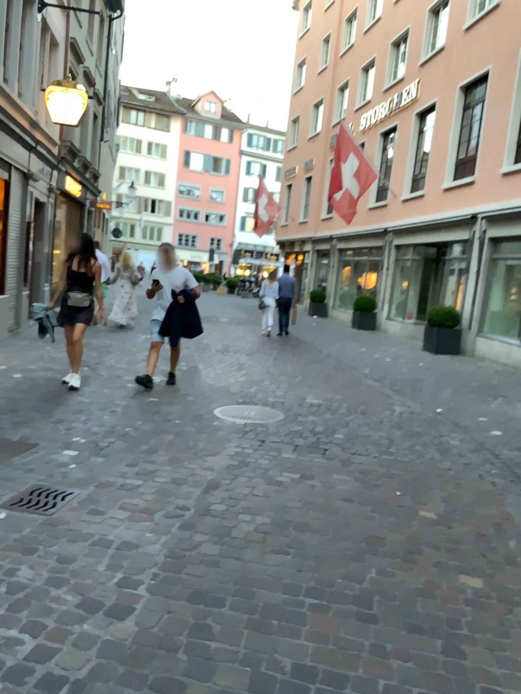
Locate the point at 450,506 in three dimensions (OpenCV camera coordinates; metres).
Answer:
(1.22, 1.08, 3.73)

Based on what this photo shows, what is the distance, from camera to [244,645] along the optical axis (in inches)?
83.4

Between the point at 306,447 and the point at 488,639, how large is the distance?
2597 millimetres

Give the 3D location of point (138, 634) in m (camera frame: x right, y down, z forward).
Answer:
(-0.44, 1.08, 2.12)

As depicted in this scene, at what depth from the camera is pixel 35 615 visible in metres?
2.17

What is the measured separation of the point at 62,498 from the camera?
3.28 metres

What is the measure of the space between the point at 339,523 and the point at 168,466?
130cm

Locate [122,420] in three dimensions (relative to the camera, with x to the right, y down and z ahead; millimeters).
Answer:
(-1178, 693, 4992)

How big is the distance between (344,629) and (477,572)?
3.20ft

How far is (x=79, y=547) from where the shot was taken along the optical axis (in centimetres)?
272

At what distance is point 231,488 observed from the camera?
3.69 meters

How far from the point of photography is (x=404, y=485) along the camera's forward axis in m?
4.05

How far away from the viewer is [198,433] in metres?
4.89

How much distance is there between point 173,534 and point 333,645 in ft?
3.48

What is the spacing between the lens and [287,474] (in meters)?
4.07

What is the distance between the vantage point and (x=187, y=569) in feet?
8.56
